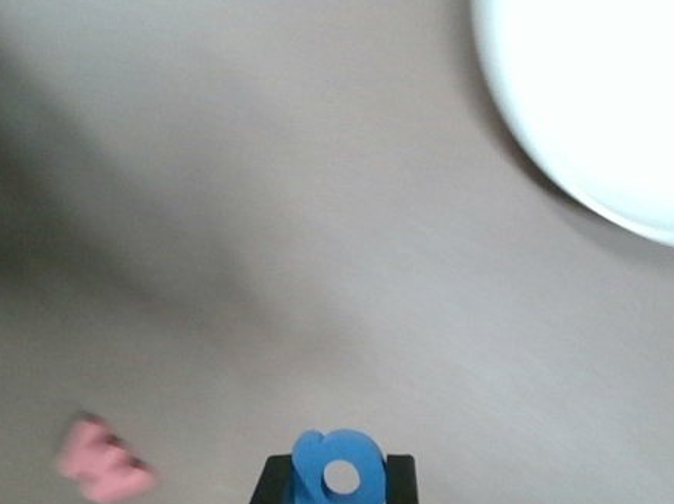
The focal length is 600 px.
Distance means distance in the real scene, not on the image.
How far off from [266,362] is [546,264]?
13.3 cm

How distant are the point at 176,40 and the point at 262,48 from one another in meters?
0.035

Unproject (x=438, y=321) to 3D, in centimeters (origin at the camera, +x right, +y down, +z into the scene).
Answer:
(4.6, 3.1, 26.5)

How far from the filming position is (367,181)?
26.0cm

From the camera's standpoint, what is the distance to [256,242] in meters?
0.260

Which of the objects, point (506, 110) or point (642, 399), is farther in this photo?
point (642, 399)

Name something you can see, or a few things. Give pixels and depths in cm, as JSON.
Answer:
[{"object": "blue letter", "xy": [337, 497], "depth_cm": 14.6}]

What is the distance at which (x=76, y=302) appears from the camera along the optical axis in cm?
25.8

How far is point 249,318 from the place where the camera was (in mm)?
261

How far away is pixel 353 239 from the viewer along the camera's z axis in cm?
26.1

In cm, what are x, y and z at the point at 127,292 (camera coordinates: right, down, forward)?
(-8.8, 1.7, 25.8)

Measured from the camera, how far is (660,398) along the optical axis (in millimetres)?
271

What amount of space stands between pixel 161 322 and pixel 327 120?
11.2 centimetres

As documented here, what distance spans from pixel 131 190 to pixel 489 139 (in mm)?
155

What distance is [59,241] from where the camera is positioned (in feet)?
0.841

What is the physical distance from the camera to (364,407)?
265 mm
